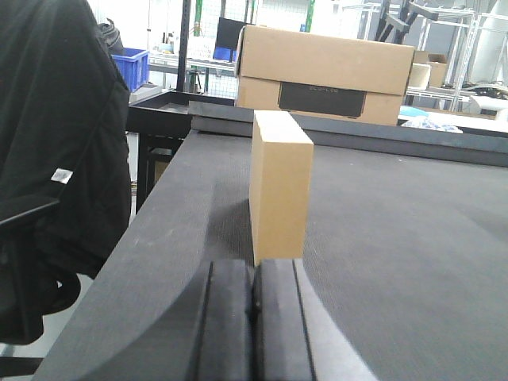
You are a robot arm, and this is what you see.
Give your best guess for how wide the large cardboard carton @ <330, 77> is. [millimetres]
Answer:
199
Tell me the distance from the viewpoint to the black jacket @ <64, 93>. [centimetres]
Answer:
87.5
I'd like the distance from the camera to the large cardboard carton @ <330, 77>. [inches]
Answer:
39.9
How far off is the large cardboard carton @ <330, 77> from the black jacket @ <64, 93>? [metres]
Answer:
0.640
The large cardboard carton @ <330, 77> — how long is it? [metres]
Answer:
0.450
